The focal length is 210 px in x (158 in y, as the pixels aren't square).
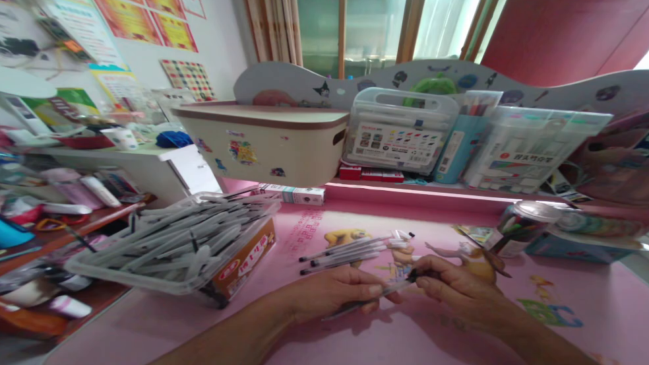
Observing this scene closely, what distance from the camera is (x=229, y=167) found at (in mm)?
351

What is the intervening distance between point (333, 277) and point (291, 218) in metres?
0.27

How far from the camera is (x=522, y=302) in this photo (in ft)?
0.83

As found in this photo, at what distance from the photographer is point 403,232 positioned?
16.05 inches

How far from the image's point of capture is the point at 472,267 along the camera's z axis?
1.046ft

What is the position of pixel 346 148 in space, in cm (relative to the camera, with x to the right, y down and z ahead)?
(4.1, -7.9, 37.2)

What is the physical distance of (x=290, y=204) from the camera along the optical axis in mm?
546

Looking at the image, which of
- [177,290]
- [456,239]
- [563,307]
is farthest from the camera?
[456,239]

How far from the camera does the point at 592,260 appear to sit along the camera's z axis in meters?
0.31

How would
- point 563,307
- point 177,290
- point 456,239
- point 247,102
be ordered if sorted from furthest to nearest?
1. point 247,102
2. point 456,239
3. point 563,307
4. point 177,290

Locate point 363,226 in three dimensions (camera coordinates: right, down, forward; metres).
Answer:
(0.088, 0.131, 0.437)

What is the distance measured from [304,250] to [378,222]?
0.601ft

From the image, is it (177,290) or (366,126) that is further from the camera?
(366,126)

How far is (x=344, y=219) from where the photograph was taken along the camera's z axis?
46.6 cm

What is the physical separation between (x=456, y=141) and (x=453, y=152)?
22 millimetres

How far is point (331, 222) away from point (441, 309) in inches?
11.02

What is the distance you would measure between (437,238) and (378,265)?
0.16 meters

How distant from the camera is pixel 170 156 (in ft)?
2.66

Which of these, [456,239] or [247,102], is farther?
[247,102]

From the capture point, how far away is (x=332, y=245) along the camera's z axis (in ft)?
1.27

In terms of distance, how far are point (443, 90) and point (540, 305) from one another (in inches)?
18.30

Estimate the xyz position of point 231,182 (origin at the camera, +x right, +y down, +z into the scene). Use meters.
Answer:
(-0.195, 0.004, 0.465)

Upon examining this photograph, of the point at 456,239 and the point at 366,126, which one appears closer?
the point at 366,126
